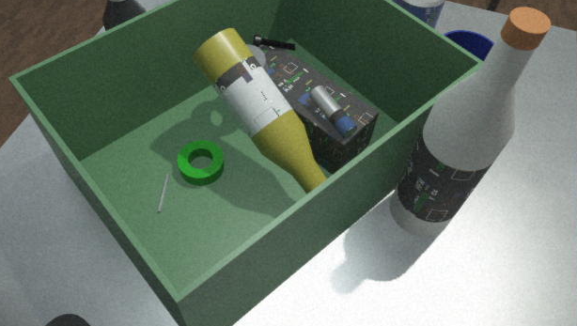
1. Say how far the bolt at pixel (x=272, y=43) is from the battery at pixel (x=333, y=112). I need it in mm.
Around 146 millimetres
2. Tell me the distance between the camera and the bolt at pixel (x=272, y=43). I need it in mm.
Around 644 millimetres
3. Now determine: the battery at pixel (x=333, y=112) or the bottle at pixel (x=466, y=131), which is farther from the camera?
The battery
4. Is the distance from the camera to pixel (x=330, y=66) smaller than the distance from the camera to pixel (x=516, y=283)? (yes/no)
No
